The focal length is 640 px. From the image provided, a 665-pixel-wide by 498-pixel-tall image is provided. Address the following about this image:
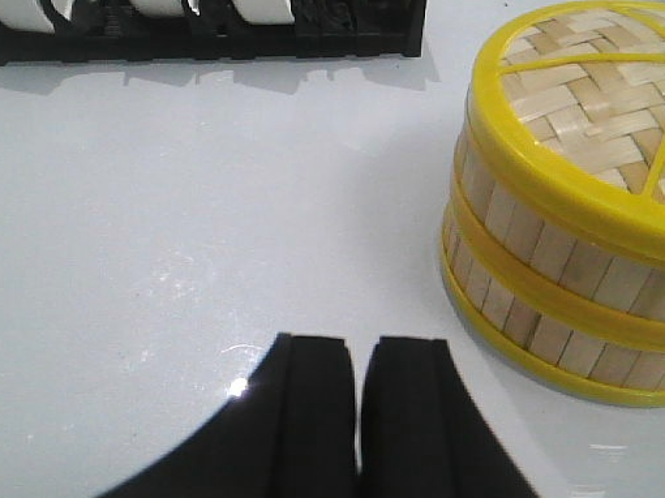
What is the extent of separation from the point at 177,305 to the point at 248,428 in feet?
1.114

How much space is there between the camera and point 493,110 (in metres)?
0.326

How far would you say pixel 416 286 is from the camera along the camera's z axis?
427 millimetres

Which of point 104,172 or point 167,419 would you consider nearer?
point 167,419

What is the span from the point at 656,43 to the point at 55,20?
490 mm

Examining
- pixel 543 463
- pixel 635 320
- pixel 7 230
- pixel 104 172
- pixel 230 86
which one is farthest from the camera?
pixel 230 86

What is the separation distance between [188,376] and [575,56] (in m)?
0.280

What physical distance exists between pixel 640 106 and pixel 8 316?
378mm

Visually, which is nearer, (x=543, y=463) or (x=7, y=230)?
(x=543, y=463)

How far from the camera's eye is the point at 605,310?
1.040 ft

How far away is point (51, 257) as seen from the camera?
438 mm

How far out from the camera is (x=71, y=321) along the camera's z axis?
1.323 ft

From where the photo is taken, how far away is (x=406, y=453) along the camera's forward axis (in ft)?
0.275

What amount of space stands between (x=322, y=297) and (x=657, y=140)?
21.9 centimetres

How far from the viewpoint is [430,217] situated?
0.472 metres

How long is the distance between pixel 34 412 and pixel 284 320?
14.7cm

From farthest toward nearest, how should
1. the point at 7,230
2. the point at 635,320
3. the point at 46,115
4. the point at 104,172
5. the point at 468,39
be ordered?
the point at 468,39, the point at 46,115, the point at 104,172, the point at 7,230, the point at 635,320

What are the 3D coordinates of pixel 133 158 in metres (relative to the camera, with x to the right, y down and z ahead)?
(-0.156, -0.071, 0.511)

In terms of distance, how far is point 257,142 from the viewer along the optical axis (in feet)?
1.733

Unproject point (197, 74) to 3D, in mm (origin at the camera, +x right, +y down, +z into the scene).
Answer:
(-124, -160, 593)

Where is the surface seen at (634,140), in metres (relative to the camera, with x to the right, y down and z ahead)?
(0.142, -0.051, 0.296)

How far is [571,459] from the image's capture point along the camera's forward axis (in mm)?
346
